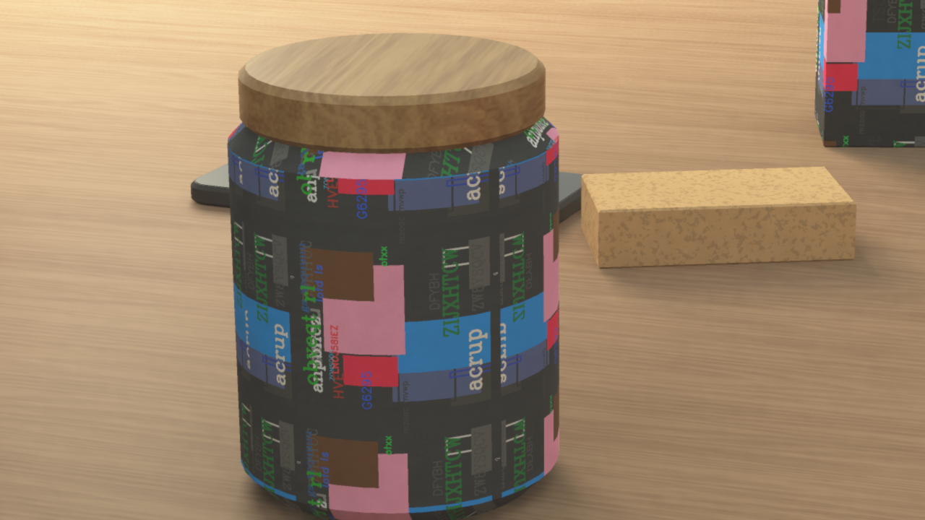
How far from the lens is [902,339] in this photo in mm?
771

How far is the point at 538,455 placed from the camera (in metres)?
0.644

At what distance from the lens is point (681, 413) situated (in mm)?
710

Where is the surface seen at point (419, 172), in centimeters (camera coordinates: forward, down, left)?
(60.1, -2.2, 1.1)

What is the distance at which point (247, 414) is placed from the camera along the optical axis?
0.646 metres

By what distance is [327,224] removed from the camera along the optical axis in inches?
23.85

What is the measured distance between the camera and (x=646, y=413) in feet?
2.331

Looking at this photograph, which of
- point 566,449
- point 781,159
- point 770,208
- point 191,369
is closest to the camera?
point 566,449

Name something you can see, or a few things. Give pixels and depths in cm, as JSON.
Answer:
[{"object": "box", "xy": [717, 217], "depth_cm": 84.5}]

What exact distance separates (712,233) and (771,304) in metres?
0.048

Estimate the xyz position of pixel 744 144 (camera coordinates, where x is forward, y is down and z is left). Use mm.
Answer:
(1013, -49, -119)

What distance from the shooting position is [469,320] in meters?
0.615

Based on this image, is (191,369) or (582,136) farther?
(582,136)

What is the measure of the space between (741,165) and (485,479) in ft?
1.245

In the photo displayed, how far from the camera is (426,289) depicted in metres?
0.609

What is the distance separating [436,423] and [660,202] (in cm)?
25.0

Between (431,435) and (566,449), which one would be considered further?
(566,449)

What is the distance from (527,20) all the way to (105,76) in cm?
23.9
